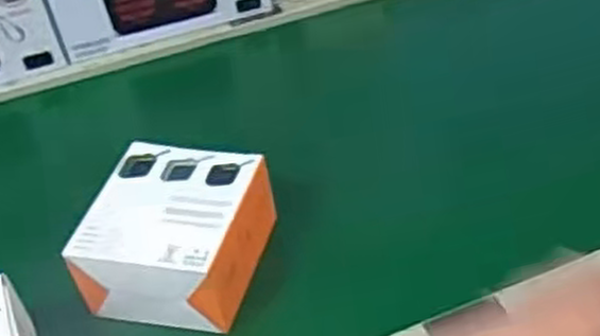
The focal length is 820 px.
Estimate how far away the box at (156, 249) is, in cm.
56.1
